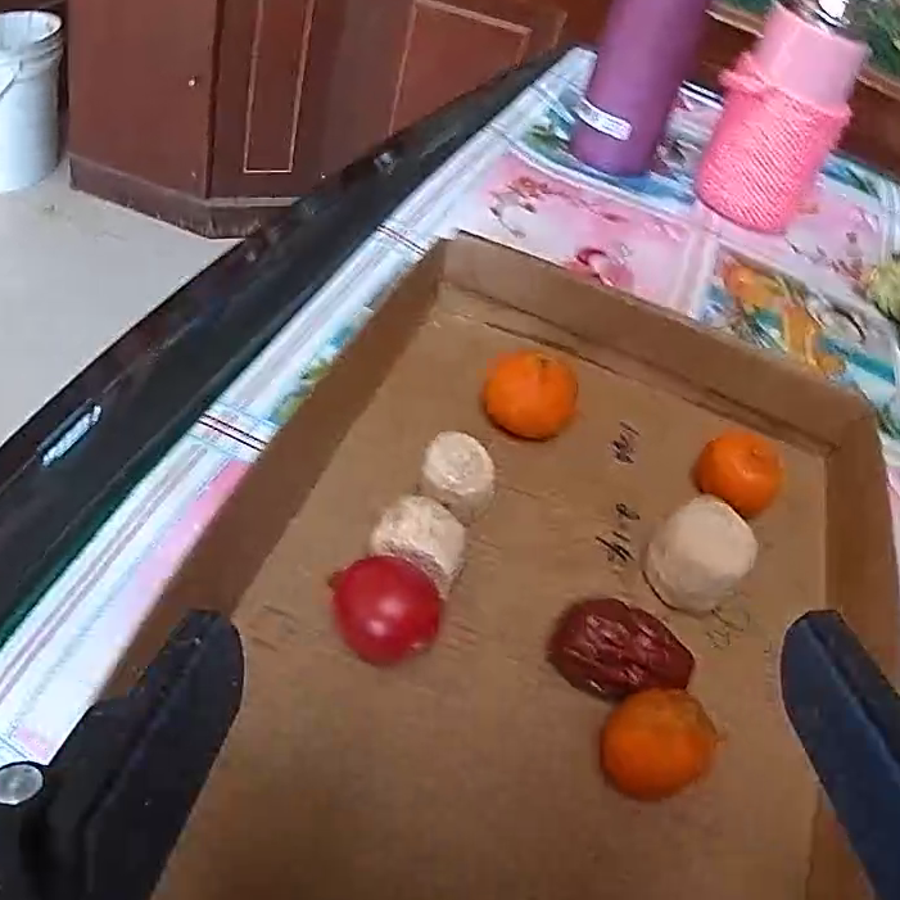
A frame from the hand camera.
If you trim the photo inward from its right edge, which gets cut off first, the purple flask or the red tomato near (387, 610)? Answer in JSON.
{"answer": "the purple flask"}
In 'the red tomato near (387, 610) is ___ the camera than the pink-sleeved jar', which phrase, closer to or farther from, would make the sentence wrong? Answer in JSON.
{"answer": "farther from"}
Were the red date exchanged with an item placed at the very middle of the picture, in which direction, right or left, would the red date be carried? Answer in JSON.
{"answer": "left"}
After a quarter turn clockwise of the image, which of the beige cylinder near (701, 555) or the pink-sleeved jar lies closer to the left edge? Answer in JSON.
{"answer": "the beige cylinder"}
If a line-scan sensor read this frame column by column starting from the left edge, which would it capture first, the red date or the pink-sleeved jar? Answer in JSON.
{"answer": "the red date"}
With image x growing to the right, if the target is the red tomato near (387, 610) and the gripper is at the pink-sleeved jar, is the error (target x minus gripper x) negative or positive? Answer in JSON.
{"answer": "negative"}
